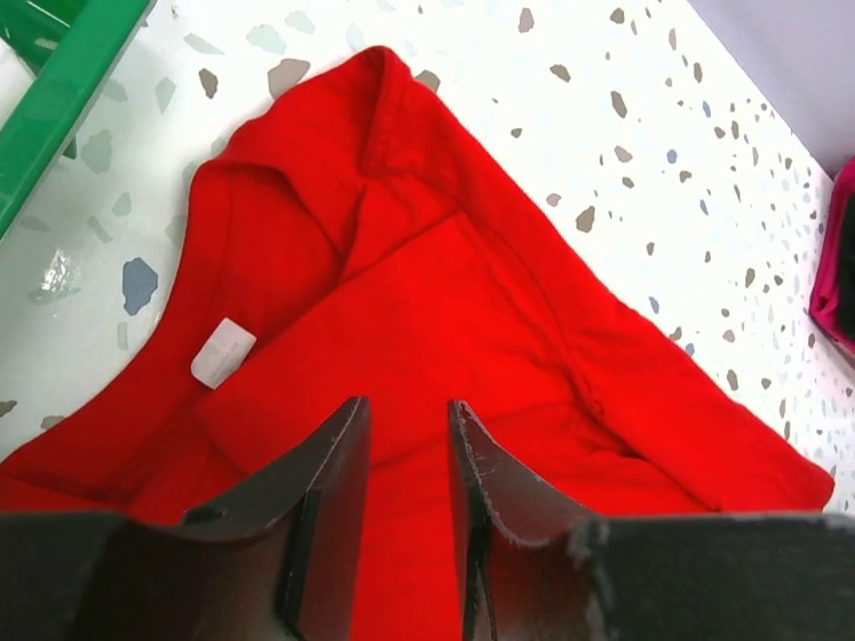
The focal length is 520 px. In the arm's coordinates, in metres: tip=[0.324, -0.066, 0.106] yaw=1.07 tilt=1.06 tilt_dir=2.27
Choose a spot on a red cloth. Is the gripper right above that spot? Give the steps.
Red cloth: at (390, 267)
Spot straight below the gripper: (304, 401)
Gap right in the picture ≈ 0.040 m
Gap up in the picture ≈ 0.062 m
Picture right, in the arm's axes = (cos(yaw), sin(yaw)) = (cos(1.07), sin(1.07)) = (0.480, 0.877)
Picture up, in the arm's axes = (-sin(yaw), cos(yaw)) = (-0.877, 0.480)
Move = gap right × picture right + gap up × picture up = 0.040 × (0.480, 0.877) + 0.062 × (-0.877, 0.480) = (-0.035, 0.065) m
Goal = tip + move = (0.324, -0.066) + (-0.035, 0.065) = (0.289, -0.001) m
Distance to move = √((-0.035)² + 0.065²) = 0.074 m
Lined up (within 0.02 m)? 0.074 ≥ 0.02, so no
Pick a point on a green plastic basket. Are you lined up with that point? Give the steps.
Green plastic basket: at (72, 40)
Spot straight below the gripper: (304, 401)
Gap right in the picture ≈ -0.086 m
Gap up in the picture ≈ 0.099 m
Picture right, in the arm's axes = (cos(yaw), sin(yaw)) = (cos(1.07), sin(1.07)) = (0.480, 0.877)
Picture up, in the arm's axes = (-sin(yaw), cos(yaw)) = (-0.877, 0.480)
Move = gap right × picture right + gap up × picture up = -0.086 × (0.480, 0.877) + 0.099 × (-0.877, 0.480) = (-0.128, -0.028) m
Goal = tip + move = (0.324, -0.066) + (-0.128, -0.028) = (0.196, -0.094) m
Distance to move = √((-0.128)² + (-0.028)²) = 0.131 m
Lined up (within 0.02 m)? 0.131 ≥ 0.02, so no
